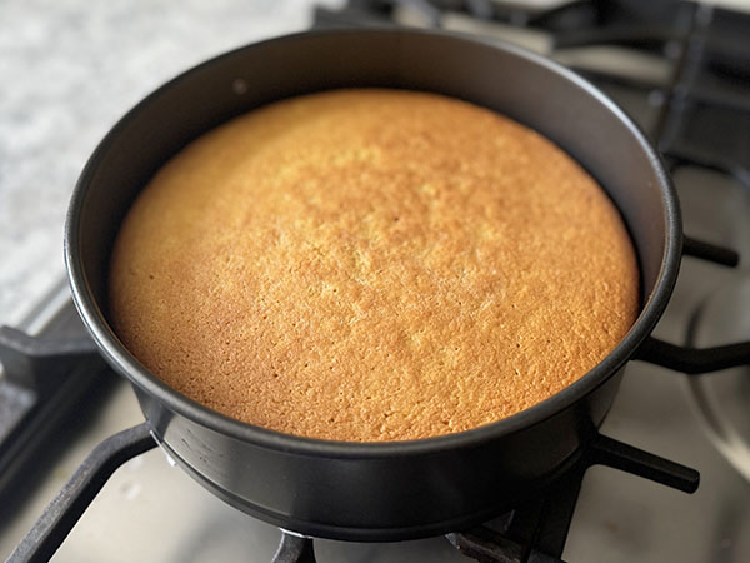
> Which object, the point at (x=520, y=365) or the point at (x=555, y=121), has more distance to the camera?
point at (x=555, y=121)
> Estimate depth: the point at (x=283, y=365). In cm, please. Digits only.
46.3
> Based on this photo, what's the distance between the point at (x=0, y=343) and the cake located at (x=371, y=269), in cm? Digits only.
15.8
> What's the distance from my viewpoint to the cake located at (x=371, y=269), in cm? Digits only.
49.4
